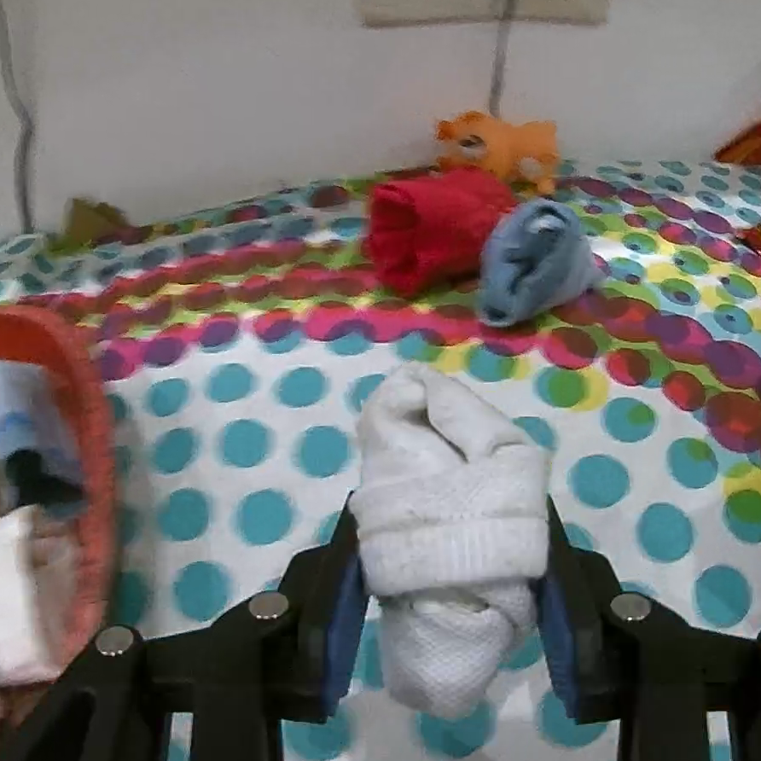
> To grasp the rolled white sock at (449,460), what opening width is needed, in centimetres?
3.6 cm
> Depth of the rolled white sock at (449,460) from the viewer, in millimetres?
103 mm
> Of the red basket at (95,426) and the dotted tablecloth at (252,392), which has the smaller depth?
the red basket
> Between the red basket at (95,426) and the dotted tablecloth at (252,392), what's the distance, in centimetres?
7.6 cm
